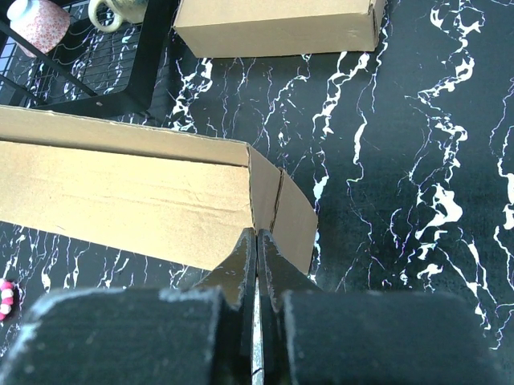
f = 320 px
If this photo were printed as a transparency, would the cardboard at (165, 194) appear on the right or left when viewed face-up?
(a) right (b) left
(b) left
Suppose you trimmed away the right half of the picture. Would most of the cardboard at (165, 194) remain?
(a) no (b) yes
(b) yes
